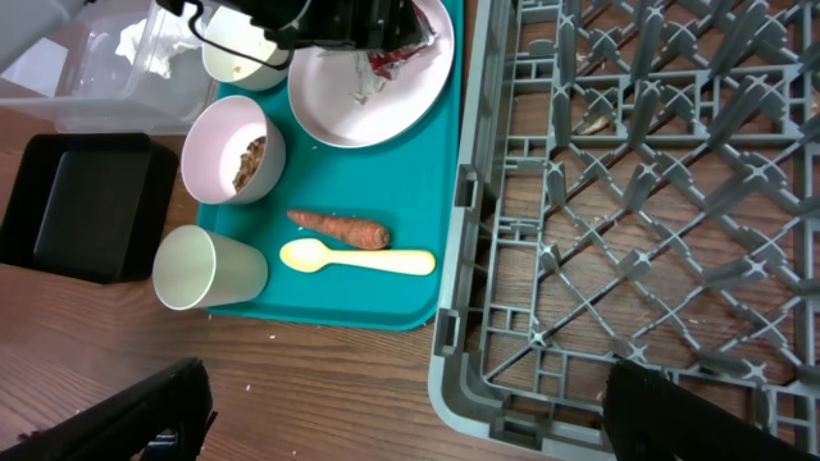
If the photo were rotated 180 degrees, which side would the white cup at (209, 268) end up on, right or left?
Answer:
right
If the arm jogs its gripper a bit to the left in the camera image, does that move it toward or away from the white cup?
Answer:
toward
